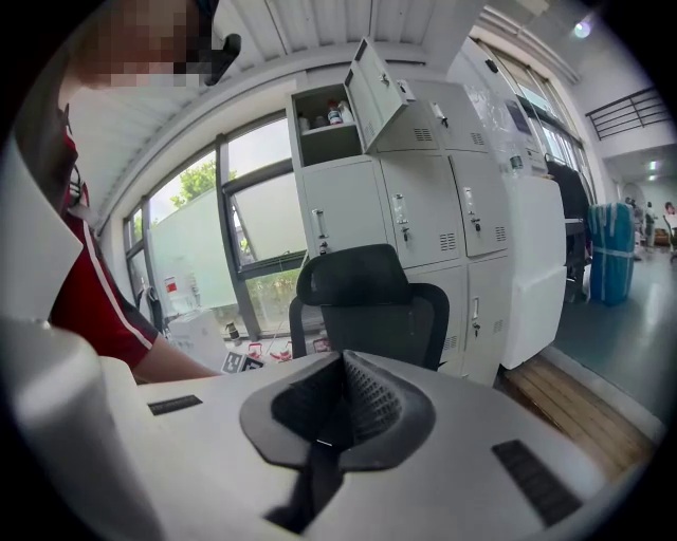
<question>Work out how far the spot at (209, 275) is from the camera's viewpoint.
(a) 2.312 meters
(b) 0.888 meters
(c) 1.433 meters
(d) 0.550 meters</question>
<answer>(c) 1.433 meters</answer>
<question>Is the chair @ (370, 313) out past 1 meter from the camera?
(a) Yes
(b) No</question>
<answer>(b) No</answer>
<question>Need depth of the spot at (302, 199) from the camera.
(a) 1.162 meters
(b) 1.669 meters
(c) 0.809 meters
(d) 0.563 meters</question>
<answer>(d) 0.563 meters</answer>
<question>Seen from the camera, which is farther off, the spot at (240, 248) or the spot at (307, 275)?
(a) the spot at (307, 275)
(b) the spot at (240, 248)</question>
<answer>(b) the spot at (240, 248)</answer>
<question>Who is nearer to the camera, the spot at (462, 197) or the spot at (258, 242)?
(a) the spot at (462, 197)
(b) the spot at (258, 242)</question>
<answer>(a) the spot at (462, 197)</answer>
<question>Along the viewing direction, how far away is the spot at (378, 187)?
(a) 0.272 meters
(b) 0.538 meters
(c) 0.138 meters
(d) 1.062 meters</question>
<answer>(b) 0.538 meters</answer>
